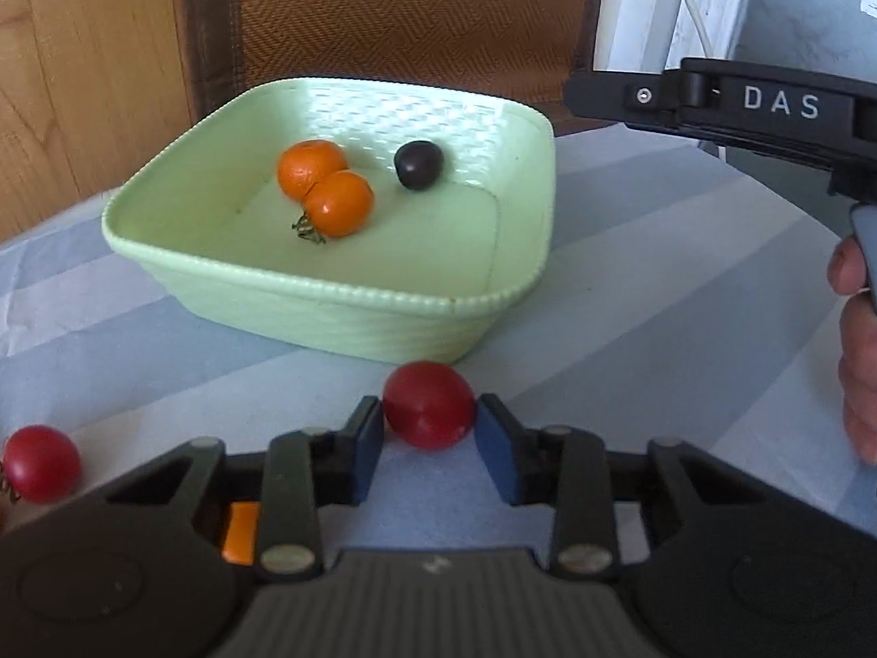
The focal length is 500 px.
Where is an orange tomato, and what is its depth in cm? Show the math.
Pixel: (305, 163)
Edge pixels: (279, 185), (336, 144)
Apparent size = √((336 - 279)² + (185 - 144)²) = 70 px
Physical size ≈ 3.6 cm
Depth = focal length · physical size / apparent size = 500 · 3.6 / 70 = 25.7 cm
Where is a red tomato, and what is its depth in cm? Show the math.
Pixel: (429, 404)
Edge pixels: (394, 370), (461, 437)
Apparent size = √((461 - 394)² + (437 - 370)²) = 95 px
Physical size ≈ 2.7 cm
Depth = focal length · physical size / apparent size = 500 · 2.7 / 95 = 14.2 cm
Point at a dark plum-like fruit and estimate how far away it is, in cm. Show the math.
Pixel: (421, 160)
Edge pixels: (412, 141), (428, 188)
Apparent size = √((428 - 412)² + (188 - 141)²) = 50 px
Physical size ≈ 2.7 cm
Depth = focal length · physical size / apparent size = 500 · 2.7 / 50 = 27.0 cm
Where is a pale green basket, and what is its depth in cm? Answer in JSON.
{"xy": [440, 261], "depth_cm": 23.4}
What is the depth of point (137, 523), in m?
0.06
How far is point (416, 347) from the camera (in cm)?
17.0
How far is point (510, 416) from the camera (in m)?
0.12
